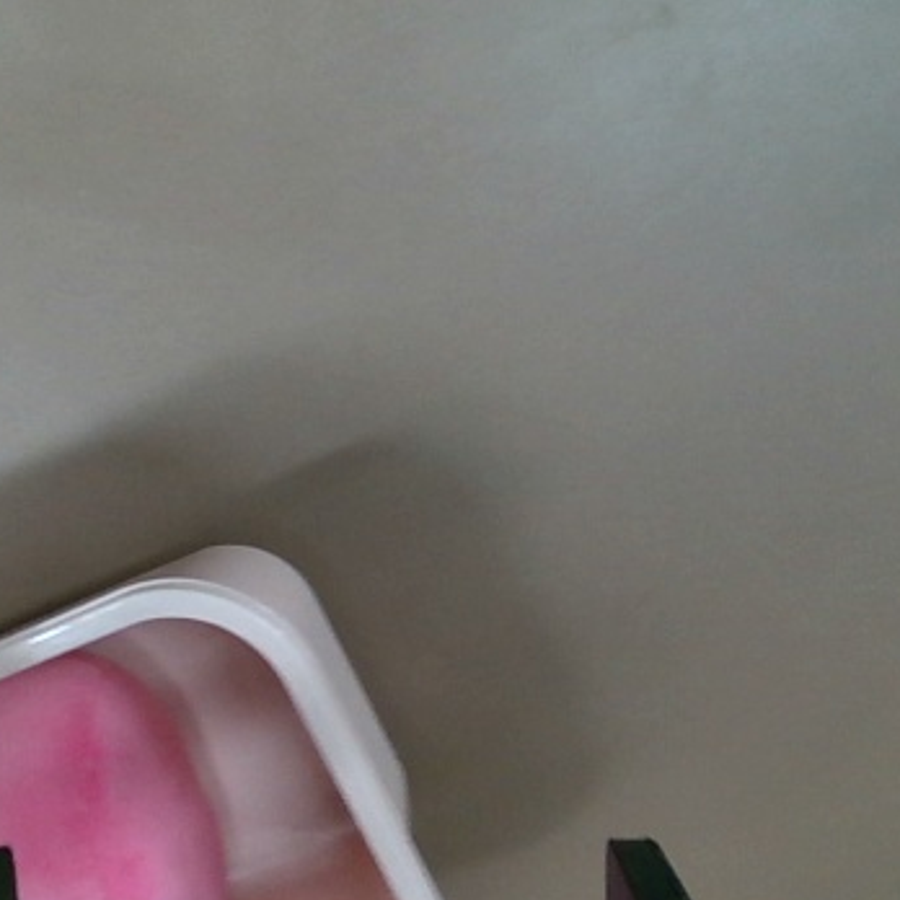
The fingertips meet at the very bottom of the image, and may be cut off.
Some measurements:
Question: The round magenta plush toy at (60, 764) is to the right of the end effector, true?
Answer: no

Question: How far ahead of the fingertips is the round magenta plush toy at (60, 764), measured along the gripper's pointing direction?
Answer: 264 millimeters

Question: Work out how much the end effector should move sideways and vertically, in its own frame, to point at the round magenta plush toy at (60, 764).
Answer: left by 127 millimeters, down by 87 millimeters

